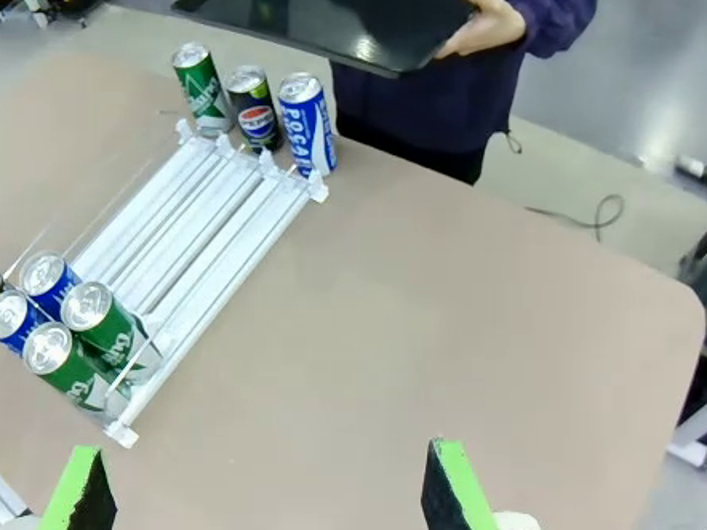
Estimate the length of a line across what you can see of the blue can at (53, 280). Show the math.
Actual size ≈ 4.9 cm
Endpoints: (33, 301), (69, 266)
Apparent size = √((69 - 33)² + (301 - 266)²) = 50 px
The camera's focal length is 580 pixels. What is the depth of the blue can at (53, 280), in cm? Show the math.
Depth = focal length × actual size / apparent size = 580 × 4.9 / 50 = 56.8 cm
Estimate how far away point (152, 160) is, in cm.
79.8
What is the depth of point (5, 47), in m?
2.86
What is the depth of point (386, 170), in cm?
70.2
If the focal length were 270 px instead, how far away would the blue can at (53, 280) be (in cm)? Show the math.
Depth = focal length × actual size / apparent size = 270 × 4.9 / 50 = 26.5 cm
